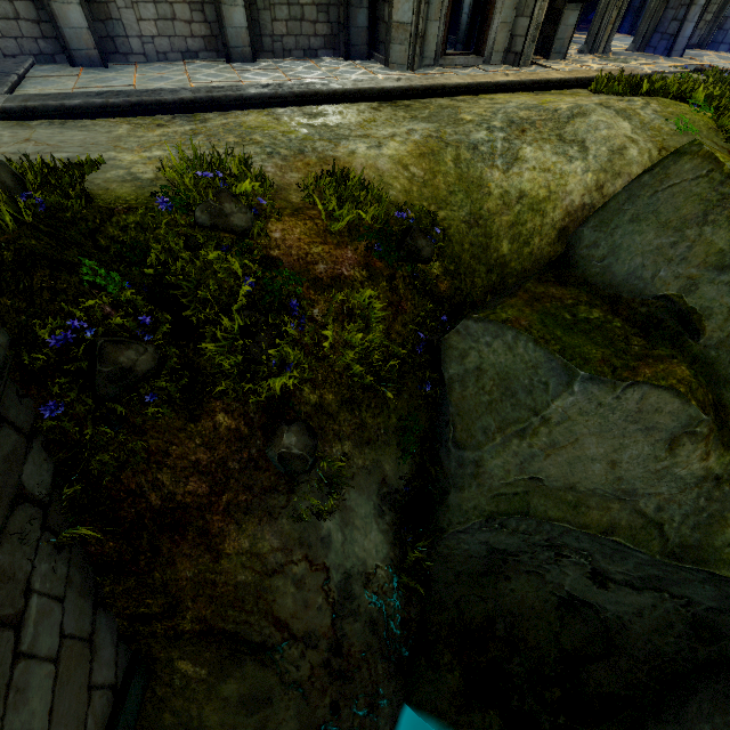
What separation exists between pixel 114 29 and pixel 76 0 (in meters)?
0.90

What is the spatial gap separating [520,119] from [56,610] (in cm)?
969

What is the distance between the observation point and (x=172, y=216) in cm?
436

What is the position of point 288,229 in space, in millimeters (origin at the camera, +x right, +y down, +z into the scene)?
(-1046, -1837, 4961)

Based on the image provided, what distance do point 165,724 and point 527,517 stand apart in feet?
18.0

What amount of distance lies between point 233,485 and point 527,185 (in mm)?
6829

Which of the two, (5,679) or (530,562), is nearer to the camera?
(5,679)

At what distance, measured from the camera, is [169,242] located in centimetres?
435

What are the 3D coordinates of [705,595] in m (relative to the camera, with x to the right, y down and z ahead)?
(4.78, 3.24, 5.12)

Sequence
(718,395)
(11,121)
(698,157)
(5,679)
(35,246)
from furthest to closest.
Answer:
1. (11,121)
2. (698,157)
3. (718,395)
4. (35,246)
5. (5,679)

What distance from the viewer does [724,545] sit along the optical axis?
447 centimetres

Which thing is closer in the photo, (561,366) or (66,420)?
(66,420)

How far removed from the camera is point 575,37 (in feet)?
48.7

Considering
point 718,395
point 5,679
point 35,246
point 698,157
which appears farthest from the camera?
point 698,157

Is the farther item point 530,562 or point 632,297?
point 530,562

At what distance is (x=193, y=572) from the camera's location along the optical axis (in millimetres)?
4328

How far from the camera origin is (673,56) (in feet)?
40.8

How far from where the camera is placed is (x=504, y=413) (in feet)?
17.1

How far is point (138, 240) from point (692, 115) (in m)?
10.1

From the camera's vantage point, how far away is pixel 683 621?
5.57 metres

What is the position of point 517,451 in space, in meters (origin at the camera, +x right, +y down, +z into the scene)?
(2.16, 1.22, 5.18)

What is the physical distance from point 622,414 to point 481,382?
5.73 feet

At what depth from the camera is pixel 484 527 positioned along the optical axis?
5.90 m
